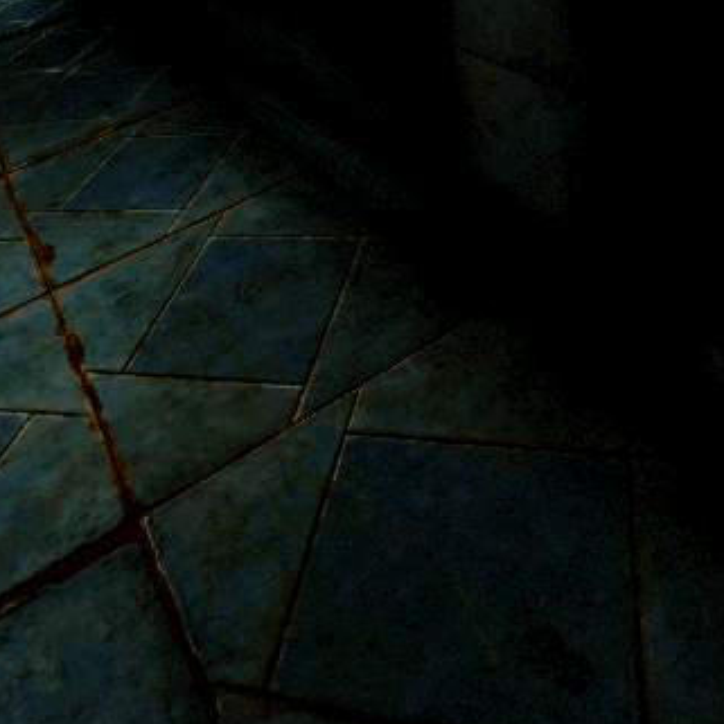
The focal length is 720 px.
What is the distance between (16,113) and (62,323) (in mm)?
1710

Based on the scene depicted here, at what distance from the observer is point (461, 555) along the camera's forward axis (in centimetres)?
132

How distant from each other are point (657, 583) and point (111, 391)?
1.29 m

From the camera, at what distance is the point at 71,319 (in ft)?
6.82

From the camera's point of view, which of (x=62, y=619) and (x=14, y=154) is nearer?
(x=62, y=619)

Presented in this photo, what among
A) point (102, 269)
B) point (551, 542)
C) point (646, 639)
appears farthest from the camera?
point (102, 269)

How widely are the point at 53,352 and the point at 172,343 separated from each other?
345 millimetres

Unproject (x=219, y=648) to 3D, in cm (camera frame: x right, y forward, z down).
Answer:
(-23, 130, 46)

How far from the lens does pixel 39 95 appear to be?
3334 millimetres

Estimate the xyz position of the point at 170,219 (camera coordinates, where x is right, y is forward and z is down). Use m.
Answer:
(-0.62, 2.35, -0.48)

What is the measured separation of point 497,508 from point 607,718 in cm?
36

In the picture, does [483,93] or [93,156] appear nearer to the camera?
[483,93]

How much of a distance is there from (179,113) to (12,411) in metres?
1.59

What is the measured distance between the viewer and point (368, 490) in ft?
4.75

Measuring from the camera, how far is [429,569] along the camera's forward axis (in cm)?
131

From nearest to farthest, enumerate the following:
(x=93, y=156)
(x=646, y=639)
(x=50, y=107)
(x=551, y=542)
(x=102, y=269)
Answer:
(x=646, y=639), (x=551, y=542), (x=102, y=269), (x=93, y=156), (x=50, y=107)

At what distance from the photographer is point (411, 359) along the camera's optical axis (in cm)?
166

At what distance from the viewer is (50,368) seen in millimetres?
1944

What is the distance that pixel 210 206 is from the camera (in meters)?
2.36

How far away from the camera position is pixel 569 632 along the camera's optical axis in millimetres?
1193

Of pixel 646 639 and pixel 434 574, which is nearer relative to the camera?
pixel 646 639

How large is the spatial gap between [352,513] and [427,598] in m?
0.22

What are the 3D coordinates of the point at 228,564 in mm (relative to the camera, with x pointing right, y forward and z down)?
(-238, 1405, 353)
